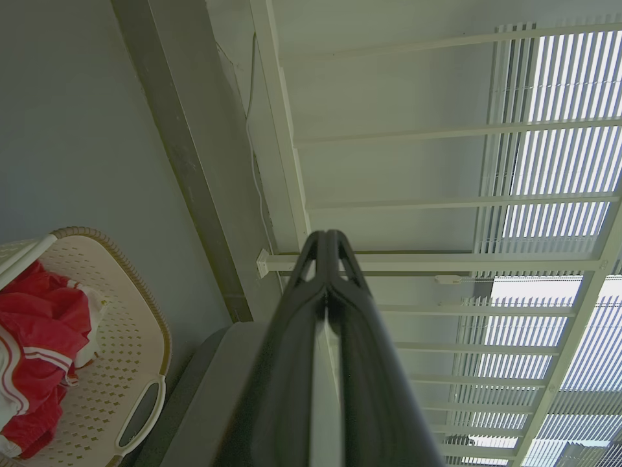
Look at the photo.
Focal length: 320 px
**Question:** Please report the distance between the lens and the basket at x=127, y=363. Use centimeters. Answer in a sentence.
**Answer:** From the viewpoint of this photo, the basket at x=127, y=363 is 49.8 centimeters away.

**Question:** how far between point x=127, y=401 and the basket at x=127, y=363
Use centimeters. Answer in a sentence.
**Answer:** The segment joining point x=127, y=401 and the basket at x=127, y=363 has a length of 6.0 centimeters.

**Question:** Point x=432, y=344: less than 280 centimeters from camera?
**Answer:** Yes.

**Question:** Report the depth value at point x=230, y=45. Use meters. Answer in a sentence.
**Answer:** The depth of point x=230, y=45 is 0.827 meters.

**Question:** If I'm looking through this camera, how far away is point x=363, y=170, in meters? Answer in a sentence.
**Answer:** Point x=363, y=170 has a depth from the camera of 0.945 meters.

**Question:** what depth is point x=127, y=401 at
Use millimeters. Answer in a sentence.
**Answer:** Point x=127, y=401 has a depth from the camera of 458 millimeters.

